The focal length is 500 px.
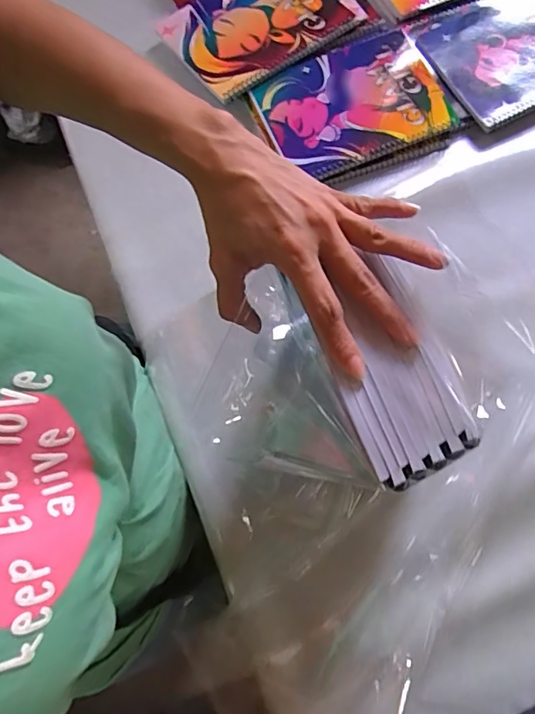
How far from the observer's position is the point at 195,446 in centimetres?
48.5

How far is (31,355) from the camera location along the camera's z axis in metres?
0.250

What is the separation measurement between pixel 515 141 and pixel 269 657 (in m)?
0.558

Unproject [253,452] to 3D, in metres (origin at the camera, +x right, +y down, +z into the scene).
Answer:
(-0.011, 0.084, 0.479)

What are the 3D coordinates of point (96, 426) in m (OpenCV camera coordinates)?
(-0.092, 0.036, 0.290)

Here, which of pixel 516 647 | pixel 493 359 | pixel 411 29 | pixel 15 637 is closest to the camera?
pixel 15 637

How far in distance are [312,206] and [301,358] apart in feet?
0.693

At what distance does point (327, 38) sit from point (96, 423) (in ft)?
1.658

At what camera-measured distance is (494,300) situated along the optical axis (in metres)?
0.490

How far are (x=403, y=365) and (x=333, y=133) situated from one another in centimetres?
33.6

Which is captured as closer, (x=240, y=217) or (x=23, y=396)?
(x=23, y=396)

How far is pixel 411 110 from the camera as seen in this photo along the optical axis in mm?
514

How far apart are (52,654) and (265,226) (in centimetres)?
22.2

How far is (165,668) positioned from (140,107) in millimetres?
1159

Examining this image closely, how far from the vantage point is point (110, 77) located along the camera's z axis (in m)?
0.291

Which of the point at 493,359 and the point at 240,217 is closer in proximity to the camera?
the point at 240,217

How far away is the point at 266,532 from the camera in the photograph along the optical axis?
0.467 metres

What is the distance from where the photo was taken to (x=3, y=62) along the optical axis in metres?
0.299

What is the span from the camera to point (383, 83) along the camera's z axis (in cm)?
52.4

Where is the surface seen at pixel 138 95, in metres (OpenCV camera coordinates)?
(-0.077, -0.157, 0.290)

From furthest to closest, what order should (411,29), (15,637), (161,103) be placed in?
1. (411,29)
2. (161,103)
3. (15,637)

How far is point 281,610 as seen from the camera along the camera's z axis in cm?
44.9

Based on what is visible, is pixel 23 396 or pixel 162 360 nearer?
pixel 23 396
